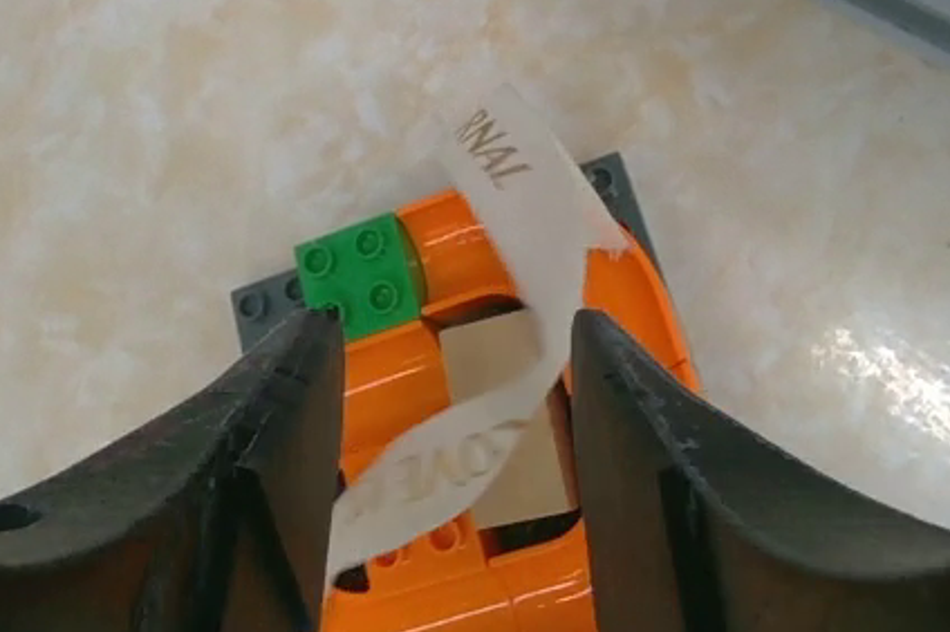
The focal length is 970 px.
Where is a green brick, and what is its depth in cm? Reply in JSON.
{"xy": [359, 274], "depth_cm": 27.0}
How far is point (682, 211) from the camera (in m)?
0.278
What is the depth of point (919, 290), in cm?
25.6
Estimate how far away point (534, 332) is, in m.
0.245
